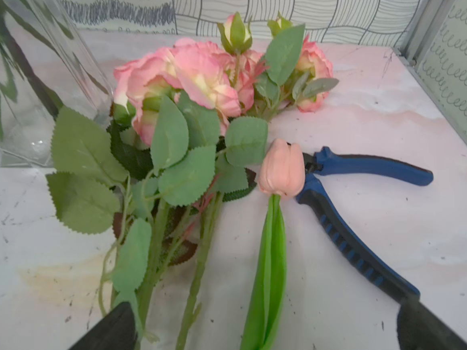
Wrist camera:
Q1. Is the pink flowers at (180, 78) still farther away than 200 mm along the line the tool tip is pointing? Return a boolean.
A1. false

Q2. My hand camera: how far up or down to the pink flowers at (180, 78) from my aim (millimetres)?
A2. 55 mm up relative to the gripper axis.

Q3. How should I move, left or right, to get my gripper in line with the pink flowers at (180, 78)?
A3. left

